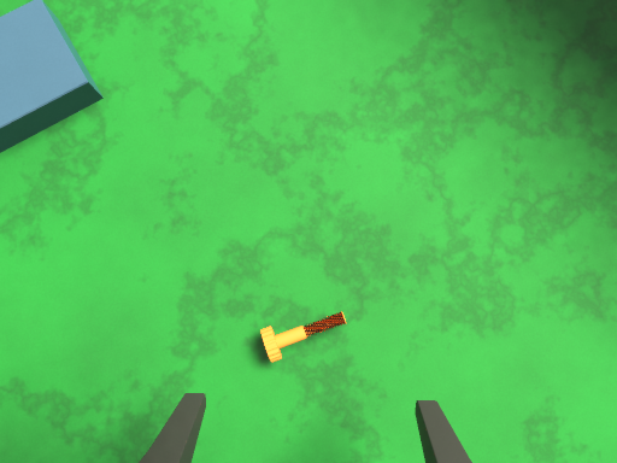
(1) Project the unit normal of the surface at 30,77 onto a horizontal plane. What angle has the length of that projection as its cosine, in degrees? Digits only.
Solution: 90
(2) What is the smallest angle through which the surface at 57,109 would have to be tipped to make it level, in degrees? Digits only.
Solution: 90
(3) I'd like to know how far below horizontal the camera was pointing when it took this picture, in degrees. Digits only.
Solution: 83
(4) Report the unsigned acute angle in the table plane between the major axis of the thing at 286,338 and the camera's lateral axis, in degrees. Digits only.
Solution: 20
